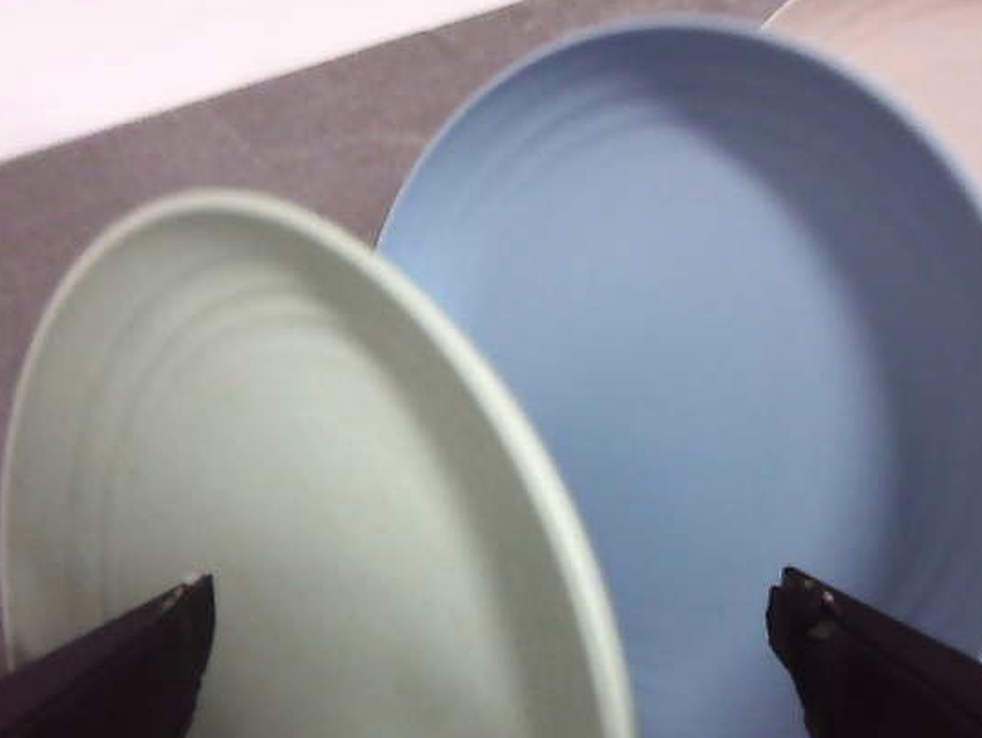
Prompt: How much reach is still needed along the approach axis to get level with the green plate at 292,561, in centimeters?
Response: 5.1

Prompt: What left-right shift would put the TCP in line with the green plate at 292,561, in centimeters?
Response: left: 4.6

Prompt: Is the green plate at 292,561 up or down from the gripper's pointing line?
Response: down

